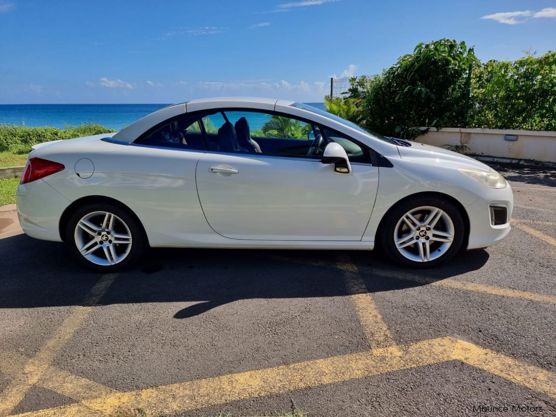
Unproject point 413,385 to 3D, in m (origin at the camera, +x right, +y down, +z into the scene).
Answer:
(0.75, 0.99, 2.08)

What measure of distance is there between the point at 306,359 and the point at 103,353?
4.27 ft

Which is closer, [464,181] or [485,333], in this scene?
[485,333]

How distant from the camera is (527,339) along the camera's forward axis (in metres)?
2.47

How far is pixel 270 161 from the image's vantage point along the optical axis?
3.27 m

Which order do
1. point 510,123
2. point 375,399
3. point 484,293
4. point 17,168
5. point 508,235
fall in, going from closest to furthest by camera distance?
point 375,399, point 484,293, point 508,235, point 17,168, point 510,123

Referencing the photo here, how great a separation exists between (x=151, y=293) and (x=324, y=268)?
5.19ft

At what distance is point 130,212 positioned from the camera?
11.1 ft

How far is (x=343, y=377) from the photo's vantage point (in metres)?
2.16

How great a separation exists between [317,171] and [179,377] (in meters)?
1.91

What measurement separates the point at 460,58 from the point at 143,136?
875cm

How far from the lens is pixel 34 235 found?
11.3 feet

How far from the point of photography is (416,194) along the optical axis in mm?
3317

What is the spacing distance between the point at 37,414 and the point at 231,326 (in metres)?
1.19

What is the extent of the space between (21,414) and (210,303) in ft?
4.43

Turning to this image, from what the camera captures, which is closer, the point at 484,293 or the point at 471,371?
the point at 471,371

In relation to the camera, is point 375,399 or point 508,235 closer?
point 375,399

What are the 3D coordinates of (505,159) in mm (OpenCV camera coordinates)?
(5448, -1164, 8989)

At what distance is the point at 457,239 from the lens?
3.40 m

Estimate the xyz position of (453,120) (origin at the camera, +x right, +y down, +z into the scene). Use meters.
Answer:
(4.56, -2.28, 9.75)

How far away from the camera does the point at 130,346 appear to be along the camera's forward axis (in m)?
2.47

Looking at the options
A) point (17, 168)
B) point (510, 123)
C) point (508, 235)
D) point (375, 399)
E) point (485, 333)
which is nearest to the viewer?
point (375, 399)

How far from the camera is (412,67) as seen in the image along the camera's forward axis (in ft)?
31.6
